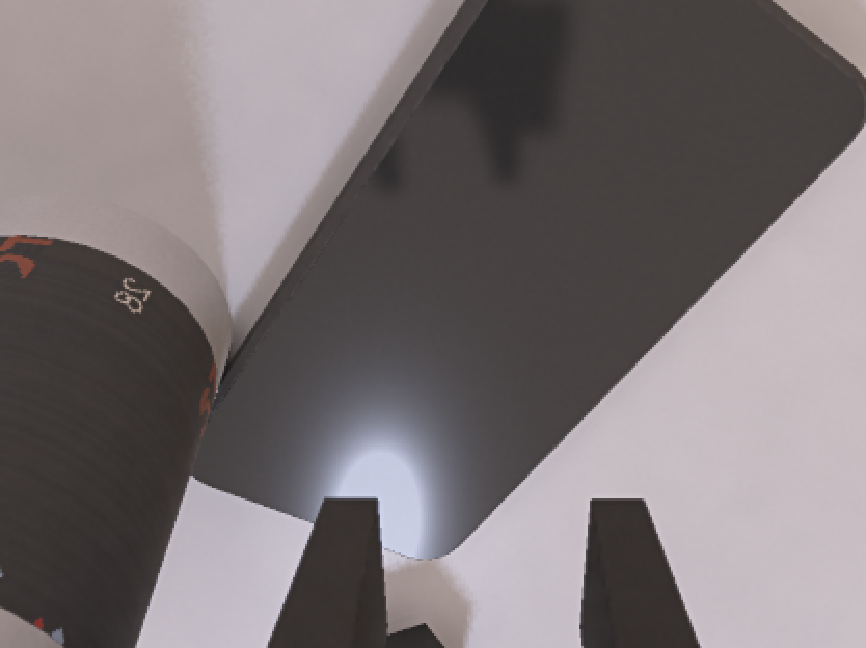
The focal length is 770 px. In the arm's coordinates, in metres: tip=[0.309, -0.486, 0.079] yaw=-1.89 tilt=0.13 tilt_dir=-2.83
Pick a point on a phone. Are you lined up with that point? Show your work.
Phone: at (528, 221)
Where the gripper would land: (460, 286)
Error right in the image ≈ 0.012 m
Error up in the image ≈ 0.015 m
Image right, in the arm's axes = (cos(yaw), sin(yaw)) = (cos(-1.89), sin(-1.89)) = (-0.314, -0.949)
Image up, in the arm's axes = (-sin(yaw), cos(yaw)) = (0.949, -0.314)
Move = error right × image right + error up × image up = 0.012 × (-0.314, -0.949) + 0.015 × (0.949, -0.314) = (0.010, -0.016) m
Goal = tip + move = (0.309, -0.486) + (0.010, -0.016) = (0.319, -0.502) m
Length of the move = √(0.010² + (-0.016)²) = 0.019 m
Lined up (within 0.02 m)? 0.019 < 0.02, so yes
